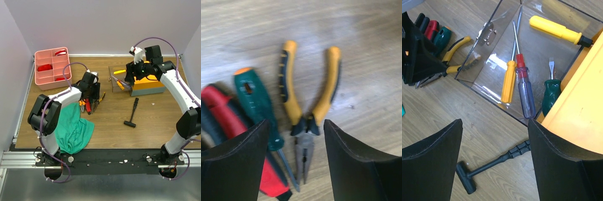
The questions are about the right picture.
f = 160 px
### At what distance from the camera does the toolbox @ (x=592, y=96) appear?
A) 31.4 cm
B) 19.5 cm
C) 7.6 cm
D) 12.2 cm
B

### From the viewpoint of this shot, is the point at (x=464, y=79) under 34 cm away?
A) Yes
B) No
A

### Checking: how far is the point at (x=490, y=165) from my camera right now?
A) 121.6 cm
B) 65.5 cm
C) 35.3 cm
C

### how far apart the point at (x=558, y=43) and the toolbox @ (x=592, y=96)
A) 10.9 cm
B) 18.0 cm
B

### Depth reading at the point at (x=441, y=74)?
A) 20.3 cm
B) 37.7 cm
B

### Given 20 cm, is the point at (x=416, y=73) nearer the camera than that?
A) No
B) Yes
A

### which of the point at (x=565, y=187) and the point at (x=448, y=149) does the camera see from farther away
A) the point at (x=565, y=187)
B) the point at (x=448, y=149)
B

